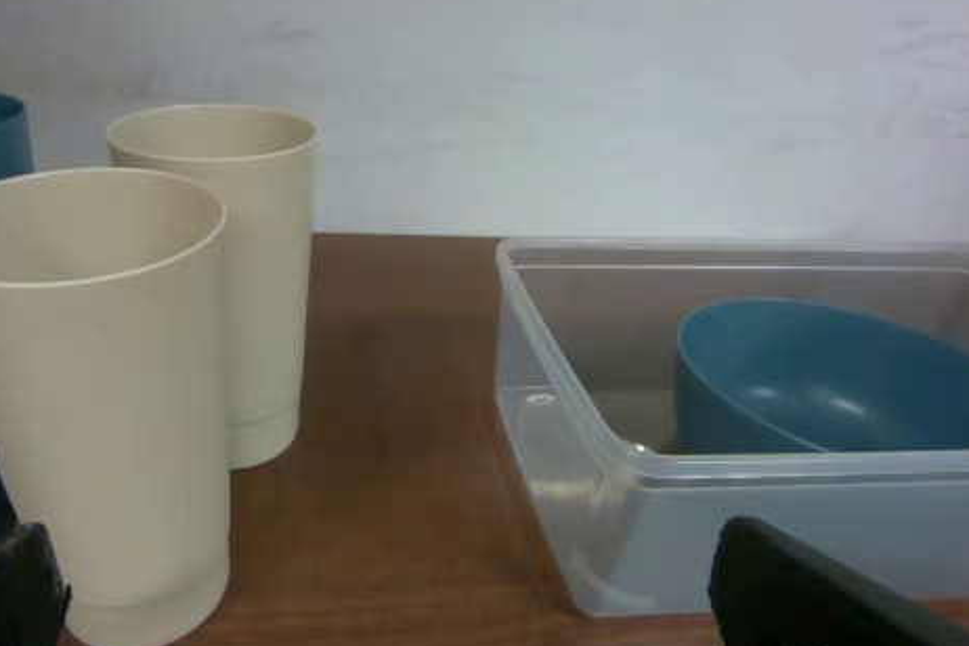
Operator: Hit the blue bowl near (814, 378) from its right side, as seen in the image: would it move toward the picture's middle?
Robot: yes
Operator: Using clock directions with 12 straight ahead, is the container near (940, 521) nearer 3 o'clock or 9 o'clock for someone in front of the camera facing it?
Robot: 9 o'clock
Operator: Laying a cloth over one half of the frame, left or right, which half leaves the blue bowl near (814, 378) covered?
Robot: right
